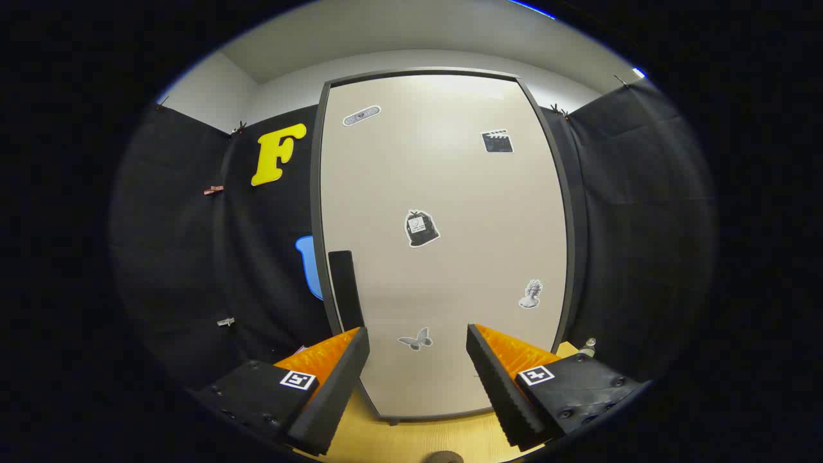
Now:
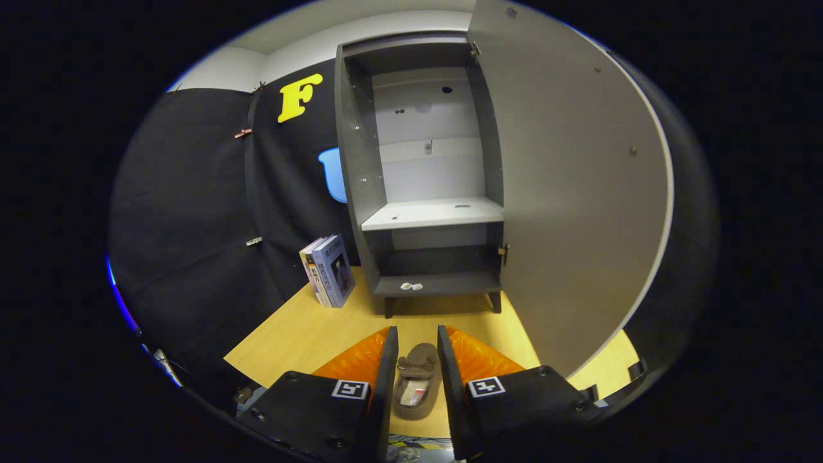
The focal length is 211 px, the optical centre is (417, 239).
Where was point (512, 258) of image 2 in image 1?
hidden
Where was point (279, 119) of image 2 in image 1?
[252, 182]
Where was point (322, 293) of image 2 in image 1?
hidden
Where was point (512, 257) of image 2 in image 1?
hidden
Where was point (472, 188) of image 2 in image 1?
hidden
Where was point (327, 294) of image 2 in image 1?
hidden
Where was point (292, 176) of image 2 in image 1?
[264, 253]
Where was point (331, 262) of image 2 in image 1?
hidden
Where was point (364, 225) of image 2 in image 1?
hidden
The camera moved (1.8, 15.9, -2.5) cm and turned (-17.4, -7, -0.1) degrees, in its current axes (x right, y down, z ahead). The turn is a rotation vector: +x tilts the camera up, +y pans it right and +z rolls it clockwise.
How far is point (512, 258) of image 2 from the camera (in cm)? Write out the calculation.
Same point in image 1: hidden, so can't triangulate
Depth: about 43.1 cm
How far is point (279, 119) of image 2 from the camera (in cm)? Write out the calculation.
Same point in image 1: (252, 182)
Lens distortion: too large to triangulate
Depth: about 67.1 cm
